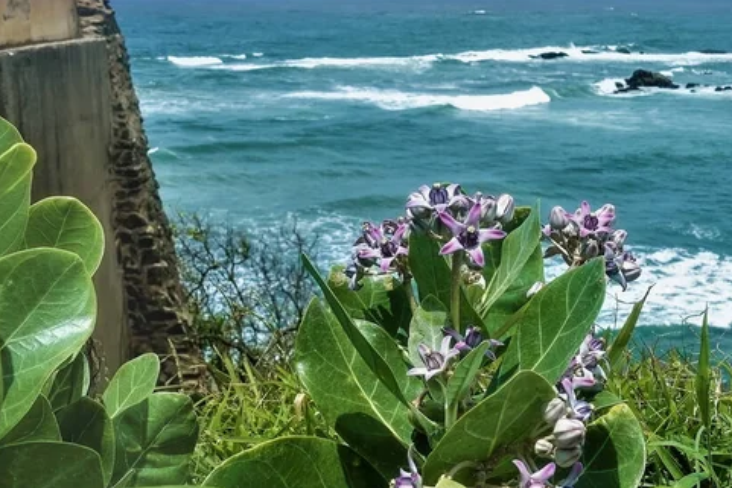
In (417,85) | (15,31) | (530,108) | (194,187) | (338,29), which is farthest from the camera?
(338,29)

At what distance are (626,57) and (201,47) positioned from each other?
2385 centimetres

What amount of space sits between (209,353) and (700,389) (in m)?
4.76

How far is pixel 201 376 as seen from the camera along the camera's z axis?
140 inches

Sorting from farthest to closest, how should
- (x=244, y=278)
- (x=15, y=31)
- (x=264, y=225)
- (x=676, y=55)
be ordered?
(x=676, y=55) > (x=264, y=225) > (x=244, y=278) > (x=15, y=31)

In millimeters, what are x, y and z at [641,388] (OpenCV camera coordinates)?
(638, 335, 2207)

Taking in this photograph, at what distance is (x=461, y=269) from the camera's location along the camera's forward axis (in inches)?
42.4

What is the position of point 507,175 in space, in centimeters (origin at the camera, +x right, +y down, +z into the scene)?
(332, -161, 2228)

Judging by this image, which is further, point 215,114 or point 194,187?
point 215,114

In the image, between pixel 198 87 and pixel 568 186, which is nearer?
pixel 568 186

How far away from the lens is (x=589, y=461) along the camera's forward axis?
932 mm

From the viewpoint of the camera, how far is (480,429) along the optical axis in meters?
0.77

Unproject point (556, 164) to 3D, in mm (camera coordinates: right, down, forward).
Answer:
(4651, -1935, 23232)

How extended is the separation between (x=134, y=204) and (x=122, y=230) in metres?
0.19

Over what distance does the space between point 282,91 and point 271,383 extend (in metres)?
34.0

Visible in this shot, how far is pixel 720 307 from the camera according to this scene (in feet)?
42.0

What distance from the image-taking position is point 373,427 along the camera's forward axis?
3.17 feet

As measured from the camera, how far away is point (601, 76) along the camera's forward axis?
4093 centimetres

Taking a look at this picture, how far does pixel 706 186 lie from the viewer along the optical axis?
2066 centimetres

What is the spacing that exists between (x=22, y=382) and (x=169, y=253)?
615cm

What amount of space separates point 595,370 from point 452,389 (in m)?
0.20

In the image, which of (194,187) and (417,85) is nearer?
(194,187)

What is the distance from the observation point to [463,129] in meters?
27.9
